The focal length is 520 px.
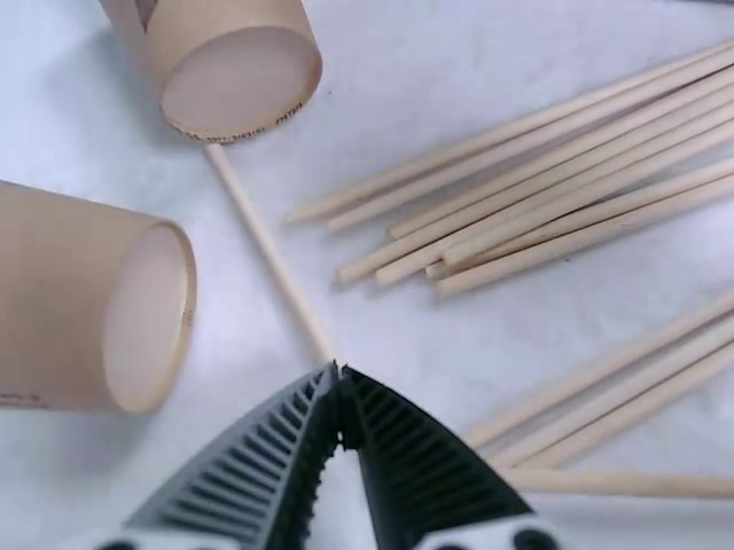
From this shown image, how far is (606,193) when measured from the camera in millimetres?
160

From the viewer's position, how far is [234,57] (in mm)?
146

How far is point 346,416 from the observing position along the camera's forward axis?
11.4cm

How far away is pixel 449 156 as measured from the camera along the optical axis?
0.17 metres

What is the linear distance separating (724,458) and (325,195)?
0.14 m

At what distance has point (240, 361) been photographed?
0.533ft

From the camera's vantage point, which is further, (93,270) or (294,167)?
(294,167)

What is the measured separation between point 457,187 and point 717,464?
4.17 inches

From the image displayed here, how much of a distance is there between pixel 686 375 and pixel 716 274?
3.3 cm

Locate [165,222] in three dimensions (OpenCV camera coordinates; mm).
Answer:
(-55, -14, 142)

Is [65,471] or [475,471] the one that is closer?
[475,471]

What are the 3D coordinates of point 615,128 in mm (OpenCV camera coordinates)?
(79, -47, 166)

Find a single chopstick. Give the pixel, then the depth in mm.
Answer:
(271, 259), 172 mm

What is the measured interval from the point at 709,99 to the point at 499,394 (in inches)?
4.58

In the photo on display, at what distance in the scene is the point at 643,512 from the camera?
0.14 metres

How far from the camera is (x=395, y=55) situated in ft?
0.63

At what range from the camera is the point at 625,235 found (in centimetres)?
15.9

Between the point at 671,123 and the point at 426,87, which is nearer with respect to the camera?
the point at 671,123
